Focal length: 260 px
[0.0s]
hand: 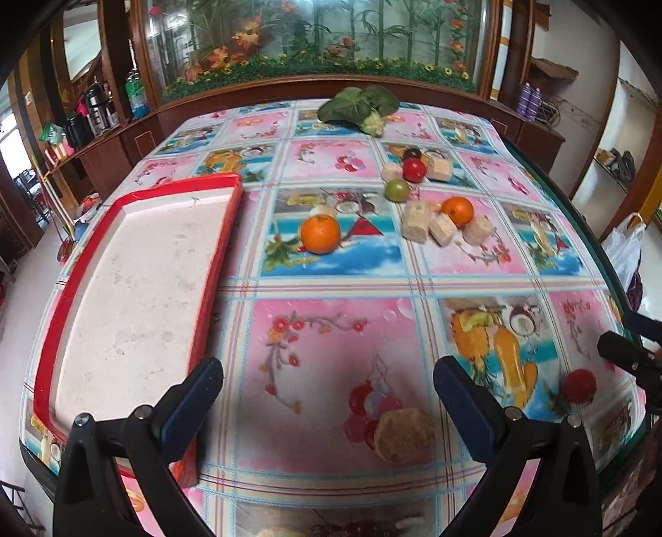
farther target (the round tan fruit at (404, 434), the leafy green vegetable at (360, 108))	leafy green vegetable
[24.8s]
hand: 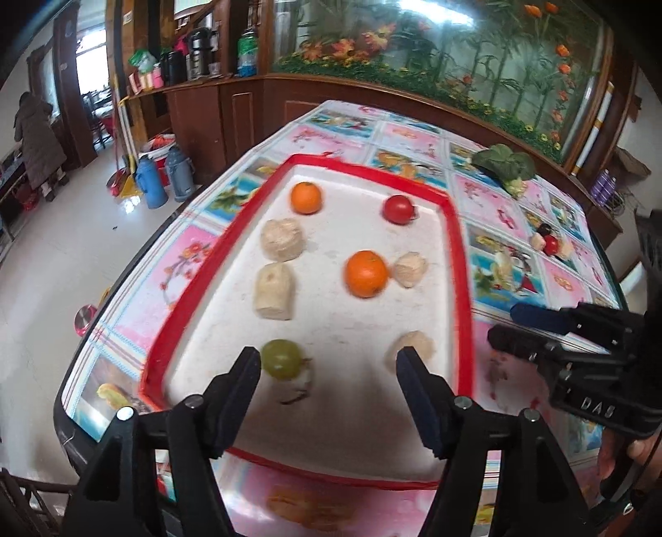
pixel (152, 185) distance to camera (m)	1.218
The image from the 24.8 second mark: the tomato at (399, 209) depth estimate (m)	0.243
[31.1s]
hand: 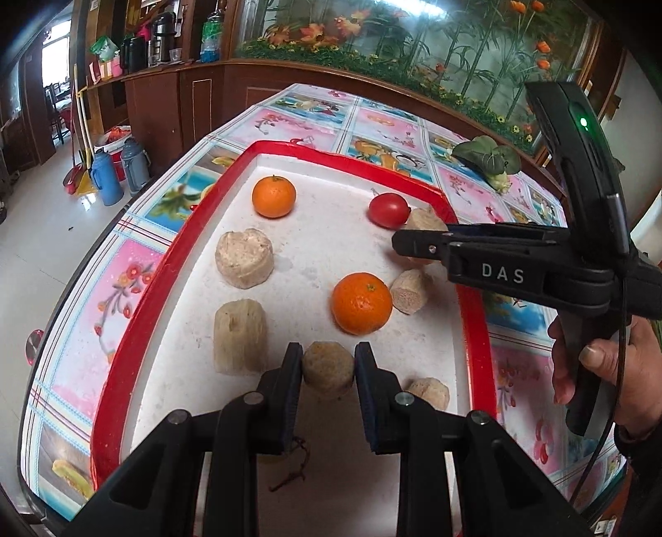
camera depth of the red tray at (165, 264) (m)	0.123
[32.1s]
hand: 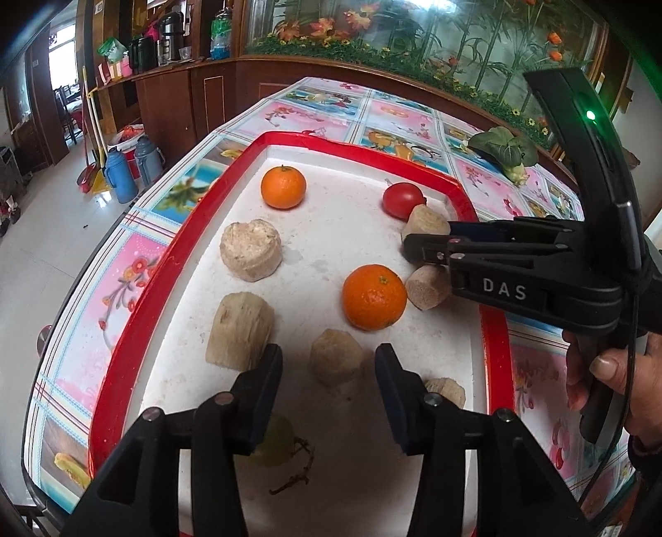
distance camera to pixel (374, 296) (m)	0.125
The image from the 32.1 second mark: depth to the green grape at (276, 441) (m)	0.088
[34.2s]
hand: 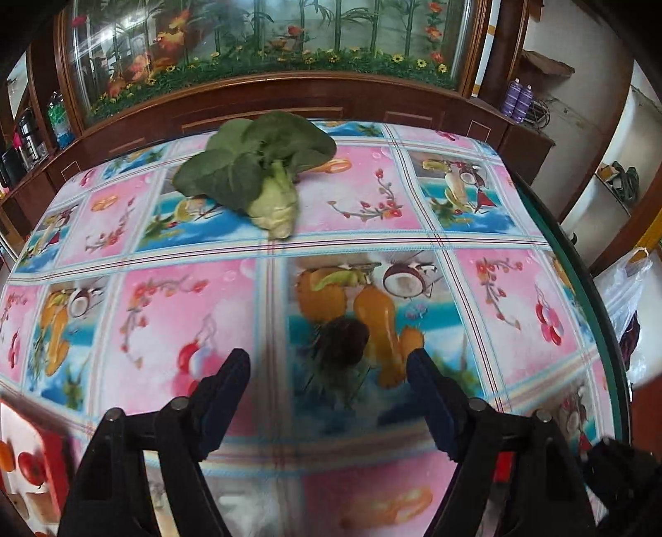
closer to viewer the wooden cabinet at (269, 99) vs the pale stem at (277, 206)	pale stem
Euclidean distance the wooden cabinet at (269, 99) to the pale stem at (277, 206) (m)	0.886
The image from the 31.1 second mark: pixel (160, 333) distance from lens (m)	0.122
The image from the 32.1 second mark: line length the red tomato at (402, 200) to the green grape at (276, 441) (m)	0.180
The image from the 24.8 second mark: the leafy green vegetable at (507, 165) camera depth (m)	0.354
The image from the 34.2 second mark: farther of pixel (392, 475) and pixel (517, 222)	pixel (517, 222)
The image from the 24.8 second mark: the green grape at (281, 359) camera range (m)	0.143
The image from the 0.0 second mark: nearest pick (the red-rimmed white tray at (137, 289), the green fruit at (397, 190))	red-rimmed white tray
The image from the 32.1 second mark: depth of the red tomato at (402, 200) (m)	0.184
